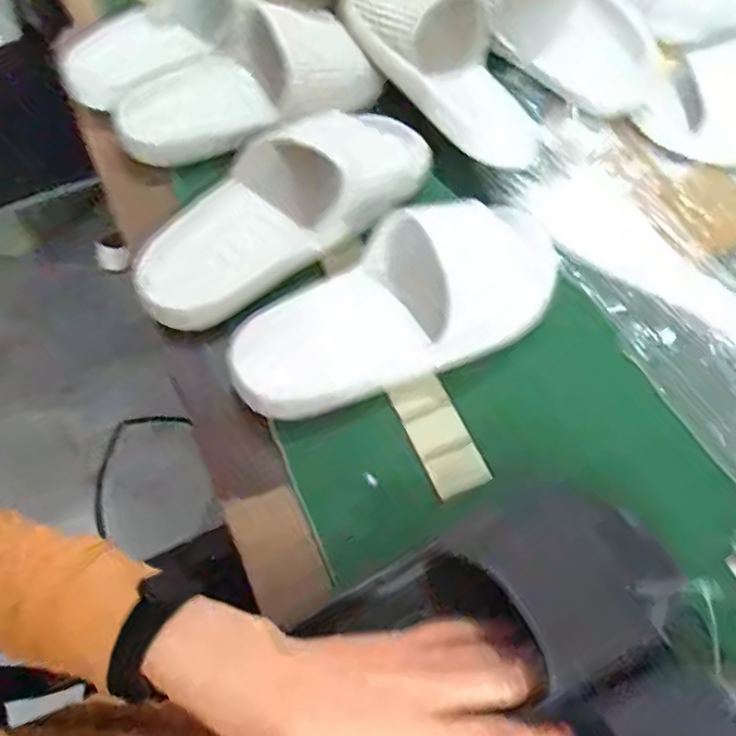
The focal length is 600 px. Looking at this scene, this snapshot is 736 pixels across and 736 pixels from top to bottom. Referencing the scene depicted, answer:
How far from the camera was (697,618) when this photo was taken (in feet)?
1.164

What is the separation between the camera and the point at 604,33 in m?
0.562

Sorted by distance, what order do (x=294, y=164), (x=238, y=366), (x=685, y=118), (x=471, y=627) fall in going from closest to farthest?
(x=471, y=627), (x=238, y=366), (x=294, y=164), (x=685, y=118)

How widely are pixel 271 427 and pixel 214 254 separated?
14.4 centimetres

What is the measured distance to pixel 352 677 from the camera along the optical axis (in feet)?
0.976

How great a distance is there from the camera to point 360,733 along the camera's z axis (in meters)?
0.282

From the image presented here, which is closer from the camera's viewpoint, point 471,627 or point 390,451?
point 471,627

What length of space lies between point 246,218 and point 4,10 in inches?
19.91

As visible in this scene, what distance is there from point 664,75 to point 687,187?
0.368 ft

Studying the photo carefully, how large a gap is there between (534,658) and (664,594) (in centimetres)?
9.7

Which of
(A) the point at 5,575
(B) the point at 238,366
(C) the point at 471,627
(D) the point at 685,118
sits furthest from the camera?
(D) the point at 685,118

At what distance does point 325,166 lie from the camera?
490mm

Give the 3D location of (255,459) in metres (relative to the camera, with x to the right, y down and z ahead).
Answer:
(-0.076, 0.062, 0.408)

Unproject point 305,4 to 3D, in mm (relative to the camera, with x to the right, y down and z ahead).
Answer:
(-58, -335, 558)

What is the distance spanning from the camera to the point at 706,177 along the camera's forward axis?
0.548m

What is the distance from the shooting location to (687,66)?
554mm

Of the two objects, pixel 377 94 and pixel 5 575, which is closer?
pixel 5 575

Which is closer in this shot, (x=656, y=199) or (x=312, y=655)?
(x=312, y=655)

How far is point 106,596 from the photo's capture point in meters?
0.299

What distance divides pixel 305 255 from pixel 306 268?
0.55 inches

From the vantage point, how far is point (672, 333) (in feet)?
1.495

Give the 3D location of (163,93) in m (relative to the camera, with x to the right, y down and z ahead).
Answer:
(-0.180, -0.241, 0.531)

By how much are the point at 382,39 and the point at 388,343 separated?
0.951 ft
